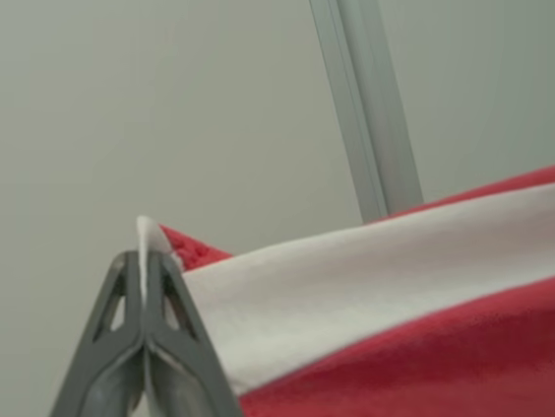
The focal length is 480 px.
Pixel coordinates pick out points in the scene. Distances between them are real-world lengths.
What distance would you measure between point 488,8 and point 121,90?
37.0 cm

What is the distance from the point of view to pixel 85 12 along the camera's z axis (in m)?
0.38

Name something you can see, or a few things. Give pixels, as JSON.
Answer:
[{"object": "red-and-white garment", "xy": [510, 407]}]

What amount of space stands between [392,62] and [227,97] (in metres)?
0.17

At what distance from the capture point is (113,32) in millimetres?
389

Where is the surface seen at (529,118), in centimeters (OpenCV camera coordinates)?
(24.1, -8.8, 54.4)

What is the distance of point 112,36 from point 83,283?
0.21 m

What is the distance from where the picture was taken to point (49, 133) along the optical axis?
36.3 centimetres

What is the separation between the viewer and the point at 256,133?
429 millimetres

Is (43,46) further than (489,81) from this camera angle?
No

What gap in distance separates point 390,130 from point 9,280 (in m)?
0.36

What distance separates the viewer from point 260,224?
0.42 m

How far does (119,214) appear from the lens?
37.6cm

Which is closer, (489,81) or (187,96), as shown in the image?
(187,96)

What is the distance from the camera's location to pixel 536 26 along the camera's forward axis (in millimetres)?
547

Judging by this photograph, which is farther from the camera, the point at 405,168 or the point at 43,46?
the point at 405,168

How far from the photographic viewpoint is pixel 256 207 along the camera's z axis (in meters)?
0.42

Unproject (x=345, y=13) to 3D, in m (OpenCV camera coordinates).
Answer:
(0.062, -0.182, 0.480)
